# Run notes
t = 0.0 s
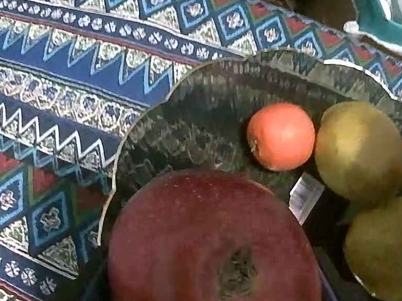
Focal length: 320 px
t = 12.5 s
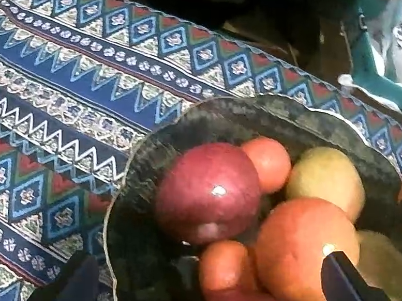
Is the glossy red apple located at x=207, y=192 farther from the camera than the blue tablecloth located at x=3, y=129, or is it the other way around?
Looks like the blue tablecloth.
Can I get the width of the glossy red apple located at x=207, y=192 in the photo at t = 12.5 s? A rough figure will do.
Best guess: 7 centimetres.
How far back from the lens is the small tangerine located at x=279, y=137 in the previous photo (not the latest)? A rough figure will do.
It's about 19 centimetres away.
